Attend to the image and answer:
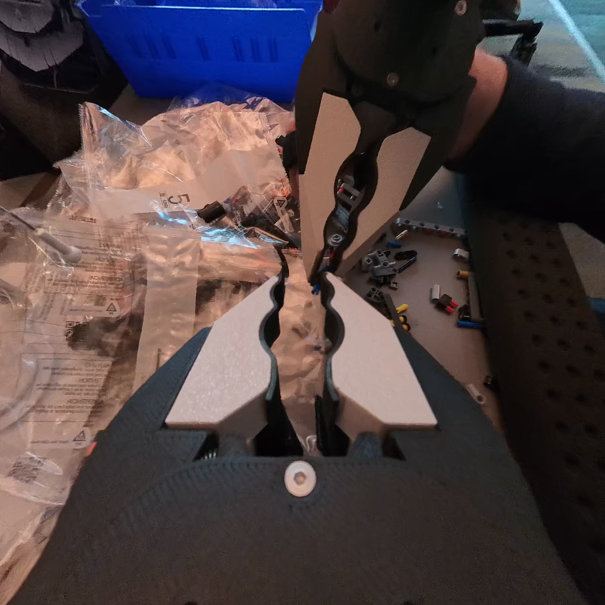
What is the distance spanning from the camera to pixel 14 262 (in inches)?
10.57

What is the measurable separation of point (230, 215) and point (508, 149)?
0.26 metres

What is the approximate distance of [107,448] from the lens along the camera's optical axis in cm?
5.8

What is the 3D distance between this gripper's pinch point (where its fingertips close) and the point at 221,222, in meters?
0.14

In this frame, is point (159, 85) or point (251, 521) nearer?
point (251, 521)

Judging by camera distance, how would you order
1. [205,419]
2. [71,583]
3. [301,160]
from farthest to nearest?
[301,160] → [205,419] → [71,583]

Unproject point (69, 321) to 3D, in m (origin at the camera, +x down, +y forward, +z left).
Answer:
(0.016, 0.207, 0.191)

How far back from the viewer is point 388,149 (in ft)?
0.46

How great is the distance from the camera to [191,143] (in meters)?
0.30

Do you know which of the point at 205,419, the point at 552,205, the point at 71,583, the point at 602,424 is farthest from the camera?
the point at 552,205

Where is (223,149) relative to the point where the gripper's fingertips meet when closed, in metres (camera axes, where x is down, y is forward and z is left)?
(-0.142, 0.110, 0.081)

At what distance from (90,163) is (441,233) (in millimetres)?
368

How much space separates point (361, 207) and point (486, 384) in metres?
0.18

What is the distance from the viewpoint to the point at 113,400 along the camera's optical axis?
200 millimetres

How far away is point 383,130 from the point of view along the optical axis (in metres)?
0.15

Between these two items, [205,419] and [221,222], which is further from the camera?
[221,222]

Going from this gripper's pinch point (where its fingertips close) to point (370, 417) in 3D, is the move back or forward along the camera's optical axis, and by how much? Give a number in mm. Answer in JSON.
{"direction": "back", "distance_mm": 88}

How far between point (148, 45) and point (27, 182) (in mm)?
238

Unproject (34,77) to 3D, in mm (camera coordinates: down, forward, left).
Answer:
(-261, 294, 311)

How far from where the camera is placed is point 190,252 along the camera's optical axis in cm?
22.0

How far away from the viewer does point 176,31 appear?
1.051 feet

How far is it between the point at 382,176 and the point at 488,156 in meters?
0.17

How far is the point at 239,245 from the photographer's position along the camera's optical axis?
0.24m

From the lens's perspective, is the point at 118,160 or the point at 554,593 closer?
the point at 554,593

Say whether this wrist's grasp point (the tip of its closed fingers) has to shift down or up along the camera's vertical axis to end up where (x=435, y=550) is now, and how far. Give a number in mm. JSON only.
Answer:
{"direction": "down", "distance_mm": 55}

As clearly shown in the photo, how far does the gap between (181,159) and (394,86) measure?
241 mm

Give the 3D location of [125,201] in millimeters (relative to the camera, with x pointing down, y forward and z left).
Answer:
(-98, 244, 171)
